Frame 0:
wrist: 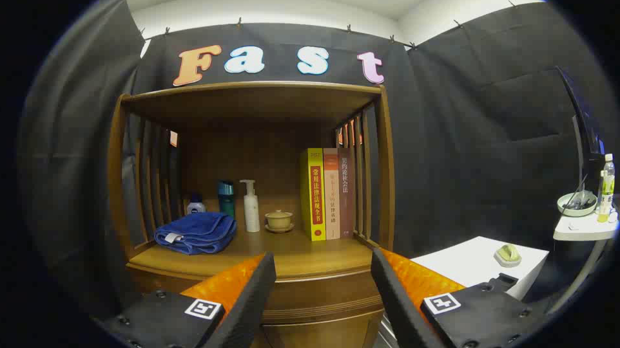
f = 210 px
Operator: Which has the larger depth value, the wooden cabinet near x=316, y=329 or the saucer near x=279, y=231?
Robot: the saucer
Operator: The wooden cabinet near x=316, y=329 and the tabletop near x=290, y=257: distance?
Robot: ~9 in
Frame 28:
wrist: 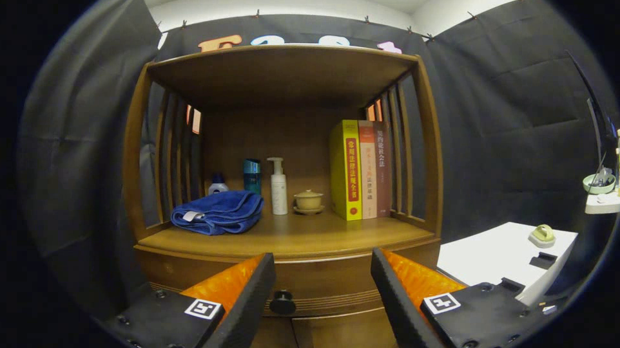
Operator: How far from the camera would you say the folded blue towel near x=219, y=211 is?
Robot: ~17 in
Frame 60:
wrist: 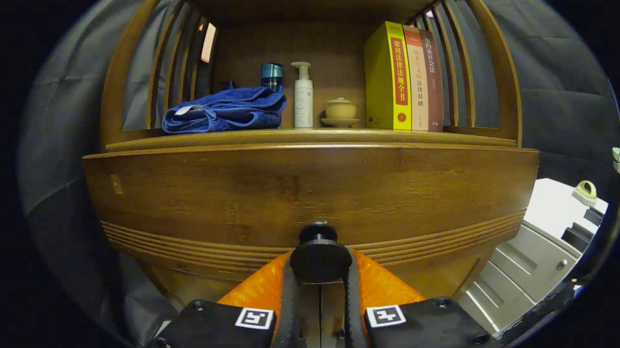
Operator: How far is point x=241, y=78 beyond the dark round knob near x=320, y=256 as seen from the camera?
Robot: ~17 in
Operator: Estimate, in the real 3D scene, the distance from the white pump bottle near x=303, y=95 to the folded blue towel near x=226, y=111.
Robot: ~12 in
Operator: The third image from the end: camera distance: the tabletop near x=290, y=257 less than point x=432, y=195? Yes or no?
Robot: yes
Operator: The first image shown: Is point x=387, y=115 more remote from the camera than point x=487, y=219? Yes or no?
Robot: no
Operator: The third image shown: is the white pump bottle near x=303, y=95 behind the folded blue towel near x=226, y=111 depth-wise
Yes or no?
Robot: yes
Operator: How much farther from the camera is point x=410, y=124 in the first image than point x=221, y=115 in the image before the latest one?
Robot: 22 in
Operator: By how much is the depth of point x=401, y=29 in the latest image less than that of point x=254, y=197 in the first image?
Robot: 15 in
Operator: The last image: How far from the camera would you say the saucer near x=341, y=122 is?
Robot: ~20 in
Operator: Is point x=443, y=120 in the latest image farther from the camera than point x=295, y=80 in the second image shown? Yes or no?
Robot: no
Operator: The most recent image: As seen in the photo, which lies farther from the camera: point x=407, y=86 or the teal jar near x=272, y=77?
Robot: the teal jar near x=272, y=77
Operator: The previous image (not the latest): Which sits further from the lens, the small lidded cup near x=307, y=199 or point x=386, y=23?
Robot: point x=386, y=23
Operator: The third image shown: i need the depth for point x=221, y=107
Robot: ~11 in
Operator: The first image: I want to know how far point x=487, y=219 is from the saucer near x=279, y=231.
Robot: ~47 in
